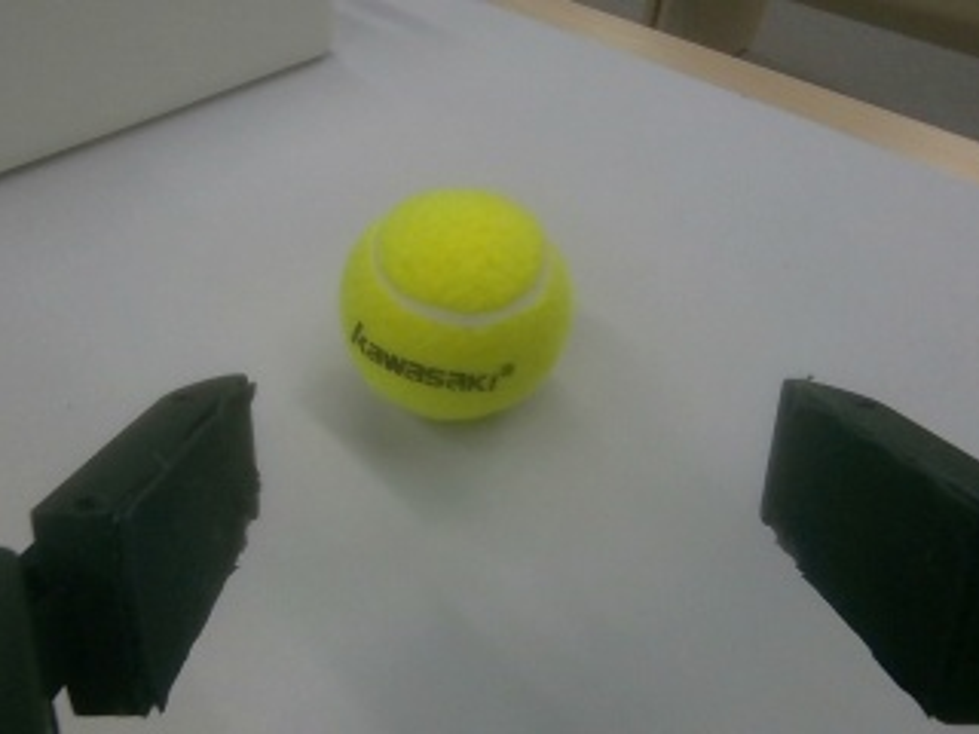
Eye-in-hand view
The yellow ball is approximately 6 cm in width.
